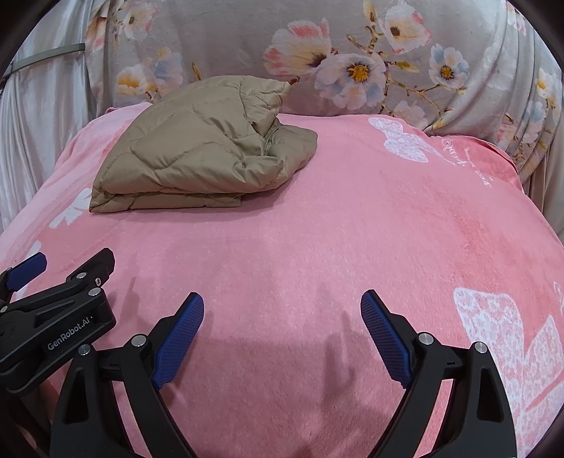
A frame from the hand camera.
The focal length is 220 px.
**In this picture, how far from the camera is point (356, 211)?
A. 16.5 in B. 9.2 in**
B. 9.2 in

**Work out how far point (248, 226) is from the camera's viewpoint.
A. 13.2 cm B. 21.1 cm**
B. 21.1 cm

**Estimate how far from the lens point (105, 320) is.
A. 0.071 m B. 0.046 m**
A. 0.071 m

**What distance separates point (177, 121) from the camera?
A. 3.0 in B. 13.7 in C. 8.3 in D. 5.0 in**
C. 8.3 in

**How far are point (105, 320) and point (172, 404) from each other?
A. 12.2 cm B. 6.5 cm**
B. 6.5 cm

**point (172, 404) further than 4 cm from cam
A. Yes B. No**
A. Yes

